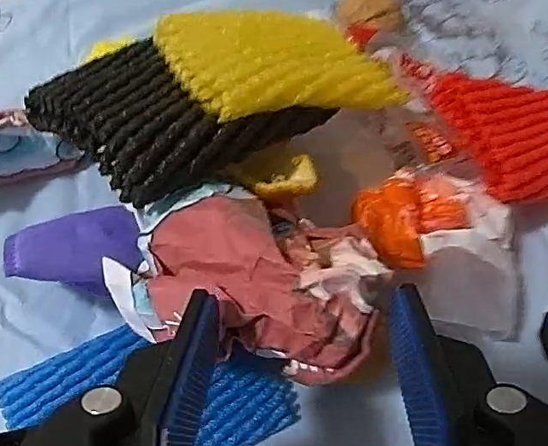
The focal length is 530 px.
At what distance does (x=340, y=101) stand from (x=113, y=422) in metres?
0.13

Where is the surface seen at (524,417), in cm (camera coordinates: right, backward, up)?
(3.9, -7.3, -3.2)

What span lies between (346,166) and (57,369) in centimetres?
14.5

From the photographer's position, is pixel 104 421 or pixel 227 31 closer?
pixel 104 421

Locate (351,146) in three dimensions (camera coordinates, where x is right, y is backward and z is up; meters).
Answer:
(0.035, -0.235, 0.035)

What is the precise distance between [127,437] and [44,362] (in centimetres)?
9.9

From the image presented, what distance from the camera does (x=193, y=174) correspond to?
0.15 m

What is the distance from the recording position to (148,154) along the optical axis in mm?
144

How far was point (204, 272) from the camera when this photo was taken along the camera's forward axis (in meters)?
0.14

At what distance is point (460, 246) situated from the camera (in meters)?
0.16

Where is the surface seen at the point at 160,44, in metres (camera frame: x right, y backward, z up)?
(-0.040, -0.171, 0.061)

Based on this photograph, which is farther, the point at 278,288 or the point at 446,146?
the point at 446,146

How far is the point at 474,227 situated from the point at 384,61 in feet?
0.34

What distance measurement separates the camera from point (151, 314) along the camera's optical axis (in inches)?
5.61

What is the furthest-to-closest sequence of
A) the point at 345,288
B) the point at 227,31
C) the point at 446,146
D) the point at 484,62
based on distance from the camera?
the point at 484,62 → the point at 446,146 → the point at 227,31 → the point at 345,288

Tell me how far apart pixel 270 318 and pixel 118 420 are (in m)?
0.06

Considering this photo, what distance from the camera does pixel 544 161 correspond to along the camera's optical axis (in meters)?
0.19

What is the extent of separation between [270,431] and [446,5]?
0.27 m

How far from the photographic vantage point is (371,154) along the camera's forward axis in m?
0.23

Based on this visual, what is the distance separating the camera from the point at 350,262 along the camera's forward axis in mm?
122

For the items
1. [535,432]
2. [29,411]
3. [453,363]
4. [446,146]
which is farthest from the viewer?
[446,146]

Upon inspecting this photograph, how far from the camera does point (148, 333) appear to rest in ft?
0.49

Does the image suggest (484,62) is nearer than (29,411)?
No
